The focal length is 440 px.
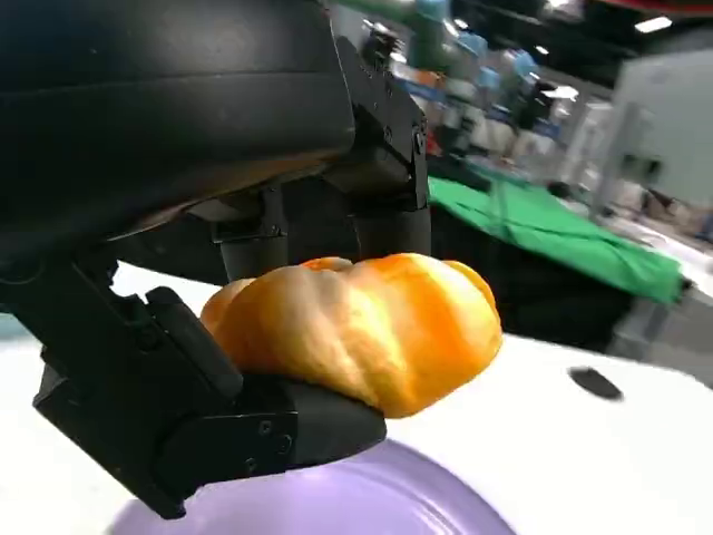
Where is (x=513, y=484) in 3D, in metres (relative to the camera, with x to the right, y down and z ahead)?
(0.101, 0.145, 0.292)

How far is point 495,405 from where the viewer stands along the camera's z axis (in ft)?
1.239

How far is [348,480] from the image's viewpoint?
0.795ft

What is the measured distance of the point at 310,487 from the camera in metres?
0.234

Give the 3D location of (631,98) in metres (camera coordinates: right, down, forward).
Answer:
(0.767, -0.490, 1.240)

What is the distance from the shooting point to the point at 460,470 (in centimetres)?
29.1

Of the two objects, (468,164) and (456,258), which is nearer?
(456,258)

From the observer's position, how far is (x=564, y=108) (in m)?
4.976

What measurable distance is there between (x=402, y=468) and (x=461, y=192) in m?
0.672

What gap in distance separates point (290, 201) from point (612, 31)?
5384 millimetres

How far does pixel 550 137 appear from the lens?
16.860ft

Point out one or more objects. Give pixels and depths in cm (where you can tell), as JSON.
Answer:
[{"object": "roll", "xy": [363, 324]}, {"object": "plate", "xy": [368, 502], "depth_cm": 23.5}]

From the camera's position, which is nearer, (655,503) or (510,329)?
(655,503)

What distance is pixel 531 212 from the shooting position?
85.0cm

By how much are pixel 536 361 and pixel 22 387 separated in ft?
1.475

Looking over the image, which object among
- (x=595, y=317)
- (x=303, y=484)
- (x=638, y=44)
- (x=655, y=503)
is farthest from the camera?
(x=638, y=44)

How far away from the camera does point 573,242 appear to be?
2.393 ft

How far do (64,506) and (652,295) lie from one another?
79.8 cm
